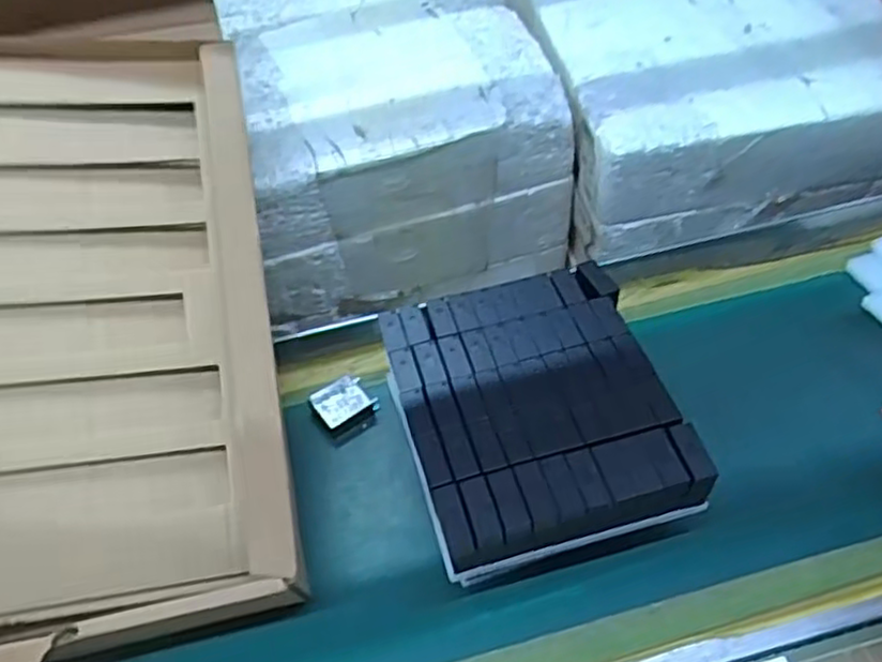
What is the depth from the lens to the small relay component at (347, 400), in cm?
39.2
